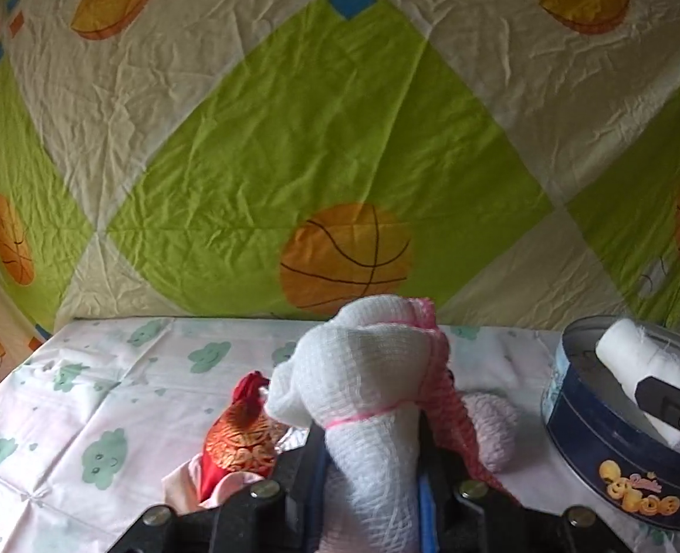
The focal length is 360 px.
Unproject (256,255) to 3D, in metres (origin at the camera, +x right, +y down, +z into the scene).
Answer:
(-0.094, -0.025, 0.394)

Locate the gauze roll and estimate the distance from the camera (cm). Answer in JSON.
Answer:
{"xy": [639, 365], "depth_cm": 13.6}

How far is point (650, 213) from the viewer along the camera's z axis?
0.366 metres

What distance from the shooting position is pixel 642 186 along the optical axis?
1.165 feet

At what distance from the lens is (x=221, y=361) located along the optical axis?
14.57 inches

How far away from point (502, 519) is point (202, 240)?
39.5 cm

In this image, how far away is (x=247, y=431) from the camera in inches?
8.51

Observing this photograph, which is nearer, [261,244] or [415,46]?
[415,46]

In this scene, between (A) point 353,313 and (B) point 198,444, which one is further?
(B) point 198,444

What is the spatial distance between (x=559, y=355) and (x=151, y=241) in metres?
0.452

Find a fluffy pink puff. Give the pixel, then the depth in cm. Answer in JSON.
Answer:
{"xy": [492, 418], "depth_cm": 23.7}

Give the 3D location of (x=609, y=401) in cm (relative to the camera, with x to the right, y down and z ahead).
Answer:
(27.9, 11.9, 27.7)

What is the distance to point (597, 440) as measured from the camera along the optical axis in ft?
0.621

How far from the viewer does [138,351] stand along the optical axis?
15.13 inches

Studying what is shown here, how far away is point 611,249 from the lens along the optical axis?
394 mm

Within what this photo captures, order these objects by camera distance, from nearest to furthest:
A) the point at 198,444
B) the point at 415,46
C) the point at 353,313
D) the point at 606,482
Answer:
the point at 353,313 < the point at 606,482 < the point at 198,444 < the point at 415,46

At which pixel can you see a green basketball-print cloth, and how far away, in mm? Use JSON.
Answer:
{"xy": [322, 136], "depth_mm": 344}

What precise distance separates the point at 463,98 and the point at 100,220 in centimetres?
44.4

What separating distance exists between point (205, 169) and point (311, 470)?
0.352 meters

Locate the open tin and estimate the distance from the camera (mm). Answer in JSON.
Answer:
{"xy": [615, 447], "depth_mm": 172}

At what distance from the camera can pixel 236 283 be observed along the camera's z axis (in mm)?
413
